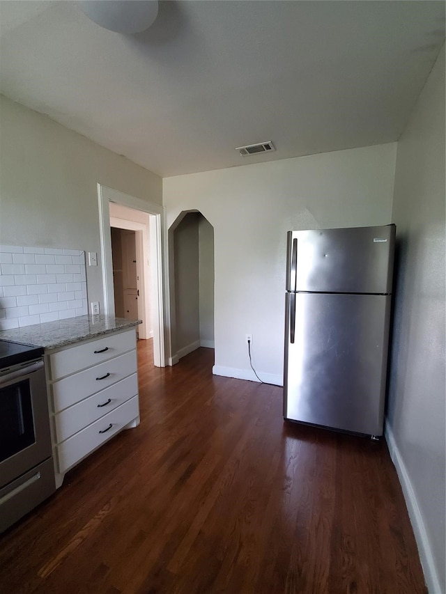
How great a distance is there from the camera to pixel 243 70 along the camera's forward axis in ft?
4.85

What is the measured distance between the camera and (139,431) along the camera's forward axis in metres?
2.12

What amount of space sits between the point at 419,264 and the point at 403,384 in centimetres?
79

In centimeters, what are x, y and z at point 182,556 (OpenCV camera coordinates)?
(-19, 120, 119)

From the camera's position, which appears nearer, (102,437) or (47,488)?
(47,488)

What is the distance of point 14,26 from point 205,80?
944 millimetres

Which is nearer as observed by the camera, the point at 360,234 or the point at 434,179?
the point at 434,179

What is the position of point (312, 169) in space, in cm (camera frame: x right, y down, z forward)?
(91, -129, 260)

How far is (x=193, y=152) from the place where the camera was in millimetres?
2521

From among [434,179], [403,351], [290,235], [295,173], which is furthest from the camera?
[295,173]

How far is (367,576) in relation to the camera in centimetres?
111

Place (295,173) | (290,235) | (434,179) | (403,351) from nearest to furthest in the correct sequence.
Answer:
(434,179) < (403,351) < (290,235) < (295,173)

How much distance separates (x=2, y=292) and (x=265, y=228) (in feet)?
7.71

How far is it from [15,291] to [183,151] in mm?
1881

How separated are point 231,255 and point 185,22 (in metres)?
2.02

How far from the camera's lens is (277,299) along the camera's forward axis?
2848mm

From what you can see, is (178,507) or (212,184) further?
(212,184)

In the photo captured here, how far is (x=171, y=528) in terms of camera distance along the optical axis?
1.32 meters

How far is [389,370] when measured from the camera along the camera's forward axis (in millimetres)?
2086

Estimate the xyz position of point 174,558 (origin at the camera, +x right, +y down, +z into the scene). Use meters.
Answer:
(-0.22, 1.20, 1.18)

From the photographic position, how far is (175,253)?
12.0 ft

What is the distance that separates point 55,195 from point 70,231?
0.28m

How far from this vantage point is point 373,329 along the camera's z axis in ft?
6.11
